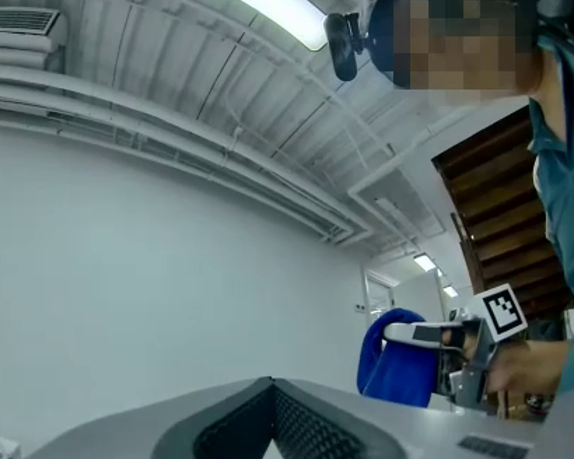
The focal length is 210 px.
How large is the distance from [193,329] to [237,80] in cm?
169.9

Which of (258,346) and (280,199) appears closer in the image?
(258,346)

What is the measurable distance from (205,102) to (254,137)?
0.480m

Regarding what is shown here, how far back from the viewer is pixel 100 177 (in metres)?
1.183

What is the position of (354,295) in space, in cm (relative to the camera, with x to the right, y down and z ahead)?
(82.0, 76.9, 237.9)

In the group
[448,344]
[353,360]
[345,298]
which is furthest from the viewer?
[345,298]

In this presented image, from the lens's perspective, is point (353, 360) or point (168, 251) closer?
point (168, 251)

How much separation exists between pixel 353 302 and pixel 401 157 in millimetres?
1588

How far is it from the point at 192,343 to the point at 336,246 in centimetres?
197.8

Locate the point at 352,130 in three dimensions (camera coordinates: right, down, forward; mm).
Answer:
(536, -827, 1715)

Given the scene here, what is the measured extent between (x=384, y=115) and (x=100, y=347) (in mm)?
2472

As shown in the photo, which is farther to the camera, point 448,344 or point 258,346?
point 258,346

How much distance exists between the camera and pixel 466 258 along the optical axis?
2.435 m

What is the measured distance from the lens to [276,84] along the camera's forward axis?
142.1 centimetres

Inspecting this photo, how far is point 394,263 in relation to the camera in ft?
11.304

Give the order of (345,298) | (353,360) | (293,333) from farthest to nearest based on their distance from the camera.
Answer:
1. (345,298)
2. (353,360)
3. (293,333)

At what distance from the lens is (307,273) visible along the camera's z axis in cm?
201.7

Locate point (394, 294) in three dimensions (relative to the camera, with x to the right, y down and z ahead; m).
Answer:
(1.714, 0.972, 3.066)

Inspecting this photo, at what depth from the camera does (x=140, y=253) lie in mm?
1143

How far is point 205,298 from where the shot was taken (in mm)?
1269

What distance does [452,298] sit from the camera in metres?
4.267

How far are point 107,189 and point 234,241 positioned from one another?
1009mm

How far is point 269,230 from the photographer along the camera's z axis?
6.468 feet
